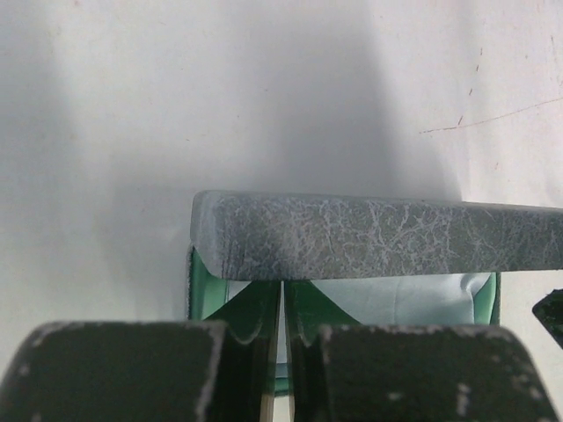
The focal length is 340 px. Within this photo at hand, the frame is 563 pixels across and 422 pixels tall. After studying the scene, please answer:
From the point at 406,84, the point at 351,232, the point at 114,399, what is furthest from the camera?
the point at 406,84

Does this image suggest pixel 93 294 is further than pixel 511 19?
No

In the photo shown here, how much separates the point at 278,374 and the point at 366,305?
53 mm

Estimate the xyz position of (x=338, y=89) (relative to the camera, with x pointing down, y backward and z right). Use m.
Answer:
(-0.061, -0.168, 0.026)

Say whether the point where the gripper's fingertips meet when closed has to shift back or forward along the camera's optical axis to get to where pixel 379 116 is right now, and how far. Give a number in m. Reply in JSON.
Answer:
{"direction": "forward", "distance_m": 0.026}

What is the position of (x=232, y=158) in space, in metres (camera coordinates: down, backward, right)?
(-0.024, -0.150, -0.023)

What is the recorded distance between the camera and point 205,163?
0.477 ft

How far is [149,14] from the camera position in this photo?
0.138m

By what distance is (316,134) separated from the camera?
6.43 inches

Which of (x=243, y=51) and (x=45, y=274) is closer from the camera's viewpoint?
(x=45, y=274)

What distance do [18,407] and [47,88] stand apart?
13.1 centimetres

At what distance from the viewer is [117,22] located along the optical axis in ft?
0.439

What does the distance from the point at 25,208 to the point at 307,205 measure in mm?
112

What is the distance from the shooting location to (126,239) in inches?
5.31

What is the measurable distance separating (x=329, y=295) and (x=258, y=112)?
0.091m

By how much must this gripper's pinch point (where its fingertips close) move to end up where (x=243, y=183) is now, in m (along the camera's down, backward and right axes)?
(-0.031, -0.002, -0.016)

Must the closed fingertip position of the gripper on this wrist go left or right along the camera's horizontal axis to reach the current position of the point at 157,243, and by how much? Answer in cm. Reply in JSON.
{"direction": "left", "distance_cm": 4.9}

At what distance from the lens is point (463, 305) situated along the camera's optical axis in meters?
0.186

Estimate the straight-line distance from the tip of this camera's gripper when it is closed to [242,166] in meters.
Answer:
0.042

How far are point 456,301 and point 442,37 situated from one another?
14.7 centimetres

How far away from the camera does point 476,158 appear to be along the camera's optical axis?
0.653 feet

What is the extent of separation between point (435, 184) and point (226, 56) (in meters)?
0.126

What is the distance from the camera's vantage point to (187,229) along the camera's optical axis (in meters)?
0.142

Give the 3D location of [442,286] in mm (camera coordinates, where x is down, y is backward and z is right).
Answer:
(39, -185, 86)

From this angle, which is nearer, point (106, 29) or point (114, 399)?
point (114, 399)

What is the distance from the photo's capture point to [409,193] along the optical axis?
0.183m

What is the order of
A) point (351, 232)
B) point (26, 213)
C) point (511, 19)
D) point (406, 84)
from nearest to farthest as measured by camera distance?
point (351, 232), point (26, 213), point (406, 84), point (511, 19)
